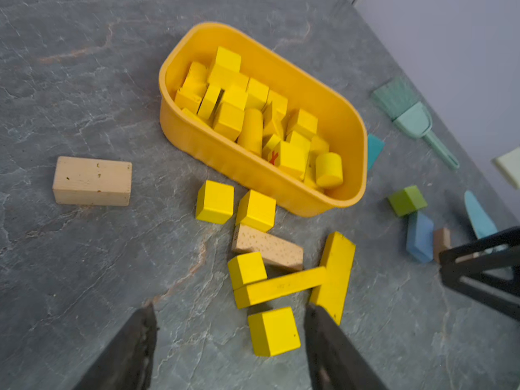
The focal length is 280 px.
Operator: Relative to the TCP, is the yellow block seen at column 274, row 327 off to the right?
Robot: Yes.
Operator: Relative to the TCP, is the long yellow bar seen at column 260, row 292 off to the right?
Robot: Yes.
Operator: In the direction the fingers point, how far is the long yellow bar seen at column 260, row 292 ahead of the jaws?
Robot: 108 millimetres.
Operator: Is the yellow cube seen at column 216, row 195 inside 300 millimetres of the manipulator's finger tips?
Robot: Yes.
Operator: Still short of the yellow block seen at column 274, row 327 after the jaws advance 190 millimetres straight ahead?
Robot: No.
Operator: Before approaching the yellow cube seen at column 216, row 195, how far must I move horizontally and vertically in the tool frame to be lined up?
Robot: Left: 7 millimetres, then down: 60 millimetres.
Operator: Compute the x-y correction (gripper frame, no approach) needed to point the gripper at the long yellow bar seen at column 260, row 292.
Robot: Right: 32 millimetres, then down: 114 millimetres.
